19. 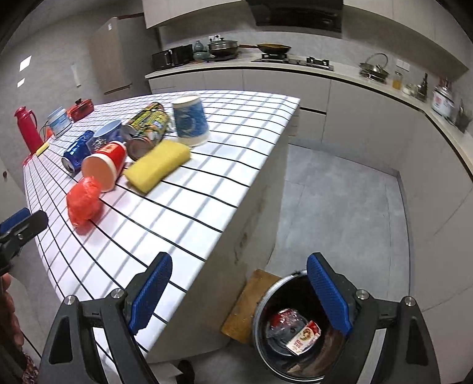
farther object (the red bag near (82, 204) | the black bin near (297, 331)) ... black bin
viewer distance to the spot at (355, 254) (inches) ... 39
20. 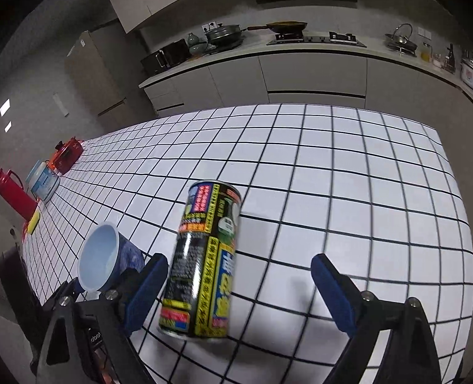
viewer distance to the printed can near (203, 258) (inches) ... 5
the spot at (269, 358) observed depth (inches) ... 4
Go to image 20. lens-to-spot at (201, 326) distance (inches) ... 4
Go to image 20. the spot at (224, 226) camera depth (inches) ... 6
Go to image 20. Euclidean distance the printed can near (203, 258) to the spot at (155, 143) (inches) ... 12
